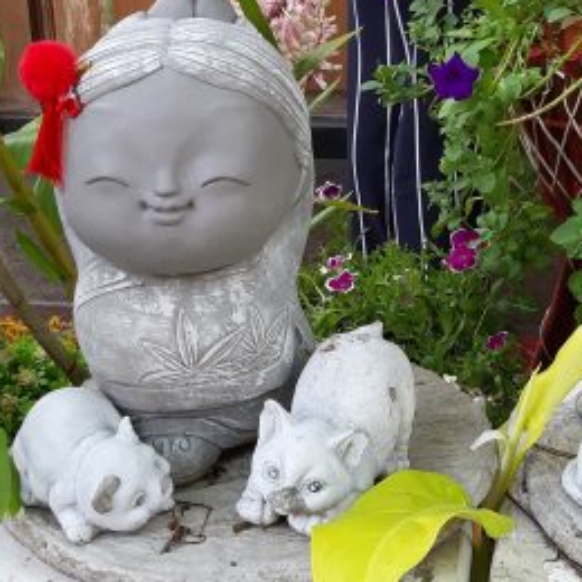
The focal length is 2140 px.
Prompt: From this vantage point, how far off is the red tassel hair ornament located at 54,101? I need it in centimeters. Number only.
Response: 170.7

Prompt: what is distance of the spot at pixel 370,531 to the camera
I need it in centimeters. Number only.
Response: 161.5

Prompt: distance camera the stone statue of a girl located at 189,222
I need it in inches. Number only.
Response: 66.6

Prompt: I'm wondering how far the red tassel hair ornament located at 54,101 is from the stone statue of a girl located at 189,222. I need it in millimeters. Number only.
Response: 146

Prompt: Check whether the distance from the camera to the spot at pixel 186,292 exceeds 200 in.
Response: no

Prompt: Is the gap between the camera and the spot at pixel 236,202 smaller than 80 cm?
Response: no

